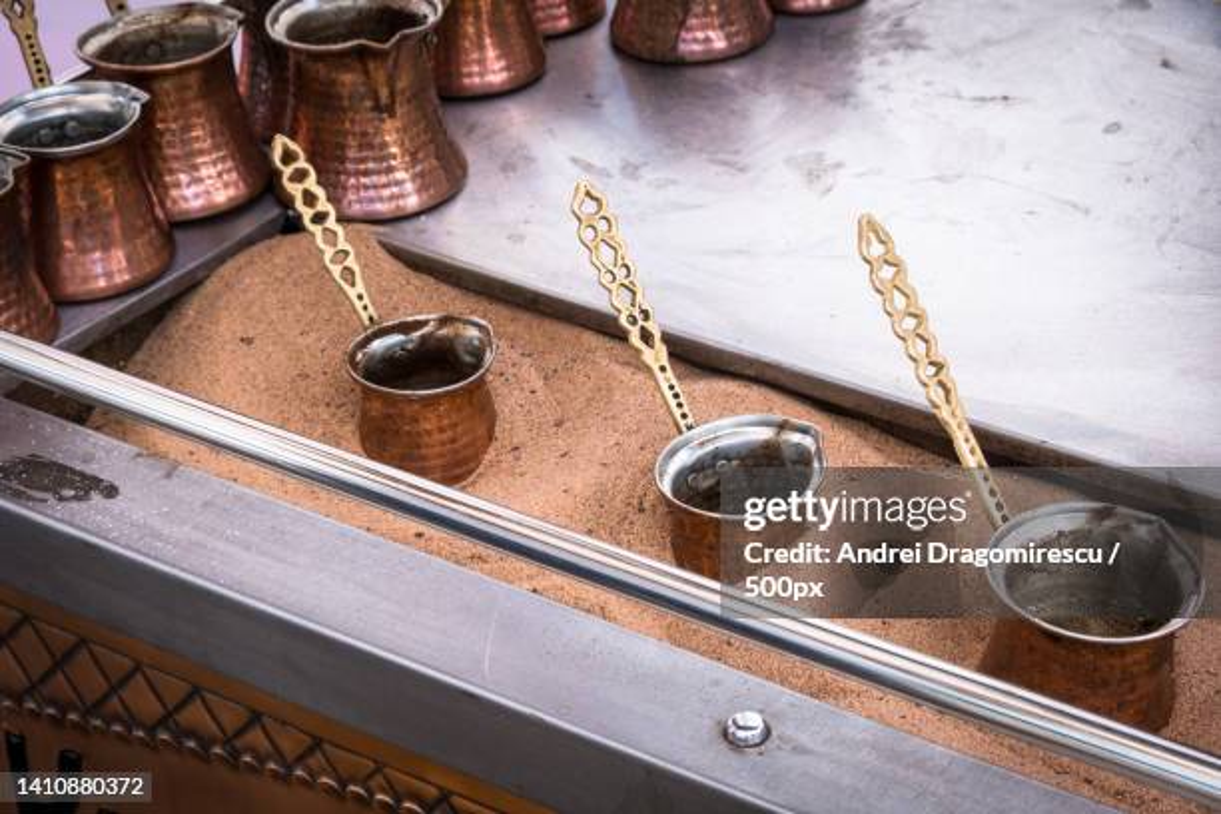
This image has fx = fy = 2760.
will need to grip the copper coffee pot located at (1058, 603), how wide is it
[centimeters]
7.1 centimeters
distance from camera to the copper coffee pot located at (1058, 603) in centimeters?
91.8 centimeters
How far does the copper pot rim located at (1084, 637) extend at its longest in centimeters?
7.0 centimeters
Estimate the camera's range to the copper pot rim located at (1084, 637). [centimeters]
86.2 centimeters
